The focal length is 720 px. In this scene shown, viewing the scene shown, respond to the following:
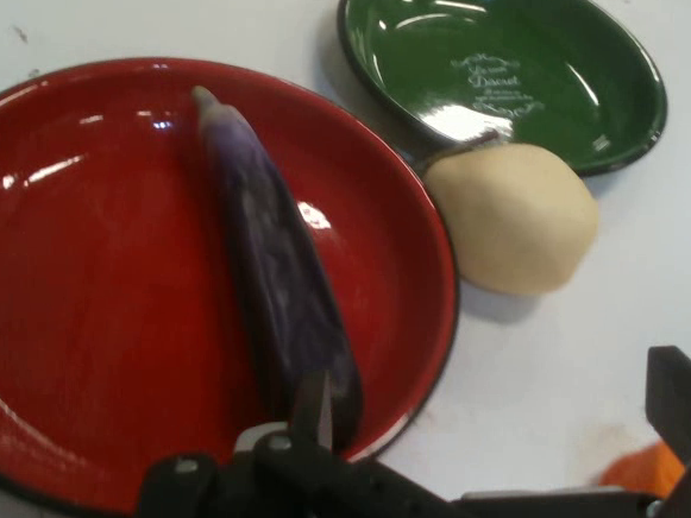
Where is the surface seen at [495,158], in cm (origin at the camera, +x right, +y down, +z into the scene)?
(7.4, -5.0, 35.7)

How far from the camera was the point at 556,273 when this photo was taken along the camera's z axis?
0.35 m

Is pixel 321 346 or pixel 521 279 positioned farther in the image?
pixel 521 279

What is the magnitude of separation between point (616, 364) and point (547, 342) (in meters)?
0.04

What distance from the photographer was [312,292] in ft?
1.01

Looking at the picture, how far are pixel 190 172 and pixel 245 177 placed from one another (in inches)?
2.05

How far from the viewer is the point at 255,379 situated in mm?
316

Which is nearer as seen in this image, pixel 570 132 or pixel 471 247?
pixel 471 247

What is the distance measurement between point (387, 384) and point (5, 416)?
15.3cm

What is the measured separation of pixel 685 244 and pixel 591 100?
0.12 m

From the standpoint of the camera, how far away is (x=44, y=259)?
333 millimetres

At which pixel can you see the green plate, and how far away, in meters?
(588,40), 0.522 meters

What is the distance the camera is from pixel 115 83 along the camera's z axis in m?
0.38

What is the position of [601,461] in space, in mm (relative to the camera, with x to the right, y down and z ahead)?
(118, 94, 335)

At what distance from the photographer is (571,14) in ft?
1.74

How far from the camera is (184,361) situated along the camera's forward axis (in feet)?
1.04

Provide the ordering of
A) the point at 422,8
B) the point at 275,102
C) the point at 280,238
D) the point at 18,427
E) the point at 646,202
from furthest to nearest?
the point at 422,8 → the point at 646,202 → the point at 275,102 → the point at 280,238 → the point at 18,427

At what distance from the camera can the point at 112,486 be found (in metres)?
0.26
